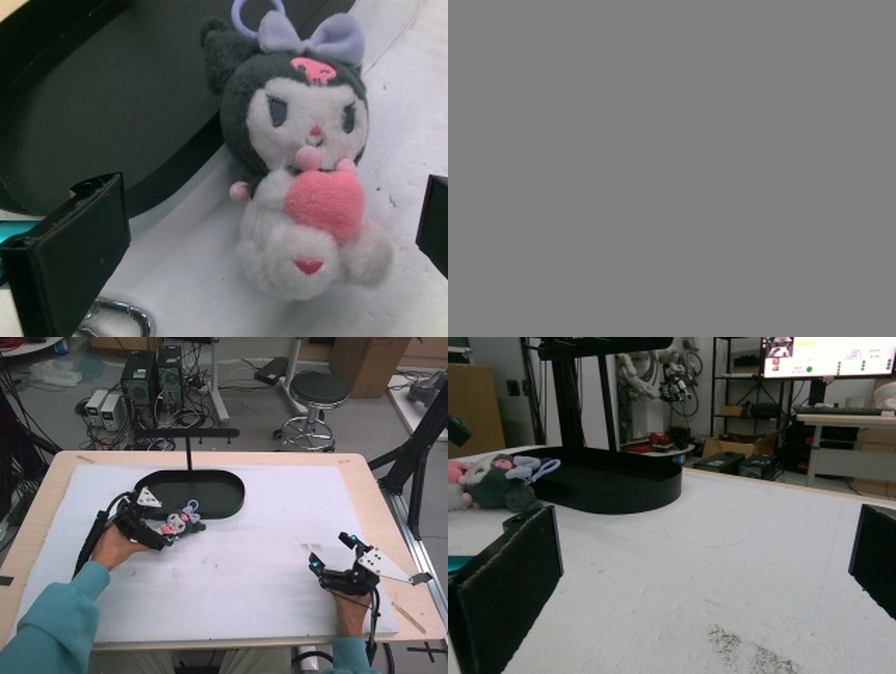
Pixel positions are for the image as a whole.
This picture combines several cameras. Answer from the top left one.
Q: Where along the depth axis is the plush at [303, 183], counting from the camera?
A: Roughly 10.2 centimeters
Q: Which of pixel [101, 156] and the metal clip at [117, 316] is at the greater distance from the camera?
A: Pixel [101, 156]
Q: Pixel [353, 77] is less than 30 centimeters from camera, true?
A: Yes
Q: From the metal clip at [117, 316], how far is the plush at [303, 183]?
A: Roughly 11.2 centimeters
